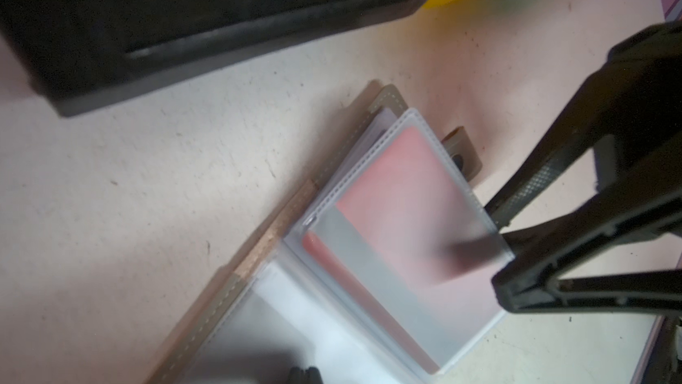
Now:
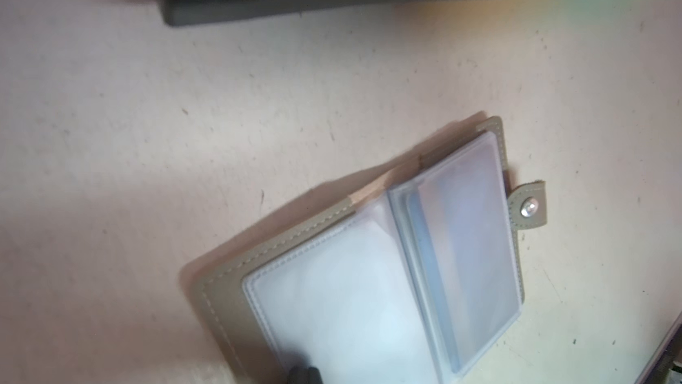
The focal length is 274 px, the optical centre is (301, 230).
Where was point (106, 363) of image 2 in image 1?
out of view
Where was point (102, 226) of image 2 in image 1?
[40, 313]
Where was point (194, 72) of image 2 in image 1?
[117, 143]
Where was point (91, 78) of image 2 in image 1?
[10, 171]
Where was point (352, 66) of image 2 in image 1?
[281, 104]
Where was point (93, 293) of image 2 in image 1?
[40, 382]
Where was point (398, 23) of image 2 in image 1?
[322, 54]
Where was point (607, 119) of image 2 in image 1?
[556, 98]
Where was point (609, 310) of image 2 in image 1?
hidden
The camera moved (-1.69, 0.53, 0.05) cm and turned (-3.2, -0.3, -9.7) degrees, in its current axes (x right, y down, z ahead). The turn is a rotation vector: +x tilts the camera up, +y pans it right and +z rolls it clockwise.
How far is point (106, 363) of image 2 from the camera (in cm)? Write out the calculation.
In image 1: out of view, so can't triangulate
Depth ≈ 7.4 cm
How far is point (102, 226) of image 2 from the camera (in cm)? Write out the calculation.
In image 1: (40, 313)
Lens distortion: small
Corrected for the turn = (40, 313) rotated by (3.2, 0.3, 9.7) degrees = (37, 252)
Parallax in x = 37 − 102 = -65 px
Pixels from centre = 37 − 301 = -264 px
Depth = (focal length × move right − pixels from centre × move ahead) ÷ parallax = (274 × (-1.69) − (-264) × 0.05) ÷ (-65) = (-463.06 − (-13.2)) ÷ (-65) = -449.86 ÷ (-65) = 6.9 cm
